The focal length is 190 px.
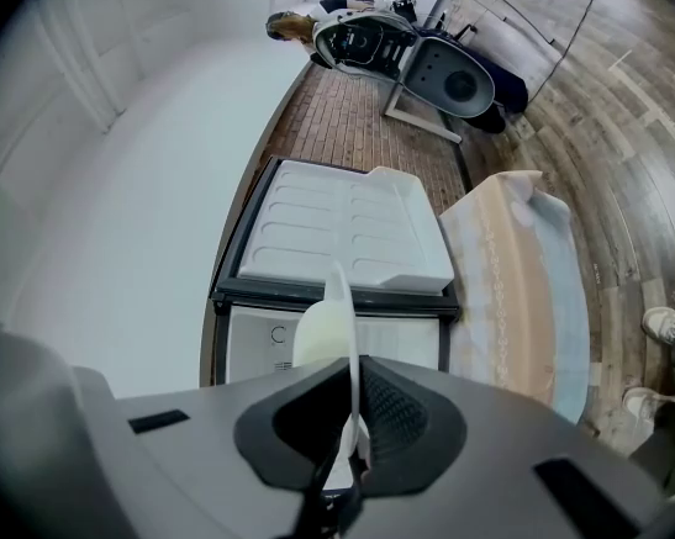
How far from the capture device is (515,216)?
10.44 inches

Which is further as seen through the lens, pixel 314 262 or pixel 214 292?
pixel 314 262

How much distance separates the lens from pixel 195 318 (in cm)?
55.2

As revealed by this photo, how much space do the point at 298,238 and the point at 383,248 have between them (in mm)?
179

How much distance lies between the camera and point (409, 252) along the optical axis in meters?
0.40

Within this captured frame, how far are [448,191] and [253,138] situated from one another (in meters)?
1.24

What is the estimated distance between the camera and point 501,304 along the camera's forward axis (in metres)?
0.27

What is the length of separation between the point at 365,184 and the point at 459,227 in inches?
10.58

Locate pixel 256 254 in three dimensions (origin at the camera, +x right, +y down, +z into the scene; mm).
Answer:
(-146, -26, 322)

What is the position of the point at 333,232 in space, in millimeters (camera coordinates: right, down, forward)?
(-8, -78, 388)

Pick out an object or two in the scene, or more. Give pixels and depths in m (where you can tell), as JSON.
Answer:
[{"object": "fridge door", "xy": [338, 231], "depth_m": 0.392}, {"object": "plate", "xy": [333, 317]}]

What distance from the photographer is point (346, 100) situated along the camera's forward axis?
1.17 metres

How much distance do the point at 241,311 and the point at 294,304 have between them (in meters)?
0.11

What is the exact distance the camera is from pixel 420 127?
50.12 inches

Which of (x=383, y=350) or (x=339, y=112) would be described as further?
(x=339, y=112)

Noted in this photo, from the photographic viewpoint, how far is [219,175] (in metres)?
0.69

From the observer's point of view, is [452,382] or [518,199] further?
[518,199]

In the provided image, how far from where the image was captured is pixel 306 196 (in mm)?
416
